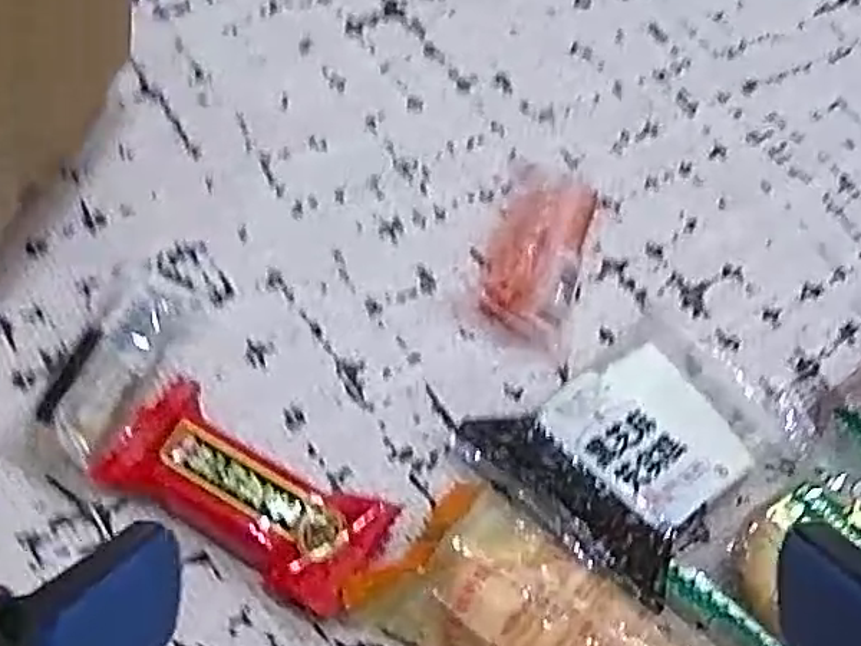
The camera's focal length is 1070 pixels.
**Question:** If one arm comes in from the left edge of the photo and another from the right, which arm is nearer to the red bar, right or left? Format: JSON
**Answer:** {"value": "left"}

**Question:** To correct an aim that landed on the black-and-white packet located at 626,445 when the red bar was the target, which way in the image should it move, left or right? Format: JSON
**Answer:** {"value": "left"}

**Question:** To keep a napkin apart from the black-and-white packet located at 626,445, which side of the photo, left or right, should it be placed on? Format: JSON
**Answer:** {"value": "left"}

